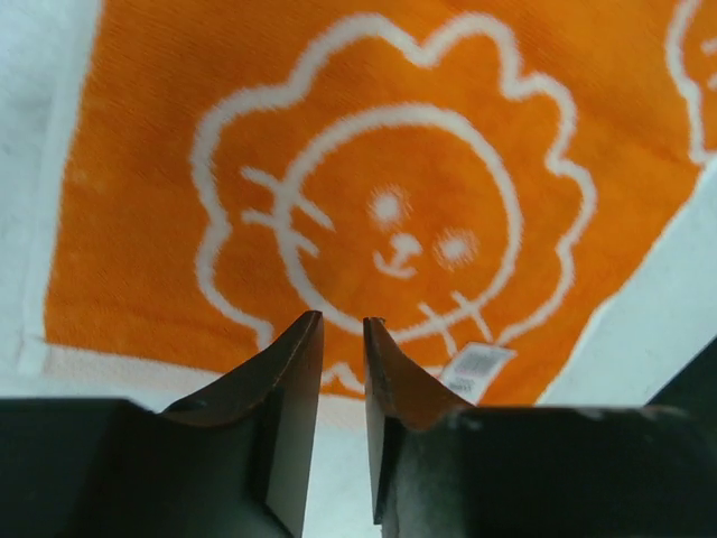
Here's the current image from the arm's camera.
Judging by eye, the spot at pixel (159, 303) is 16 centimeters from the camera.
Judging by eye, the spot at pixel (85, 393) is 17 centimeters from the camera.
Judging by eye, the spot at pixel (556, 380) is 25 centimeters from the camera.
Judging by eye, the spot at pixel (543, 423) is 3 centimeters from the camera.
Judging by eye, the spot at pixel (607, 256) is 21 centimeters from the camera.
Judging by eye, the spot at pixel (316, 159) is 15 centimeters from the camera.
Relative to the camera, the spot at pixel (574, 178) sits at a depth of 18 centimeters.
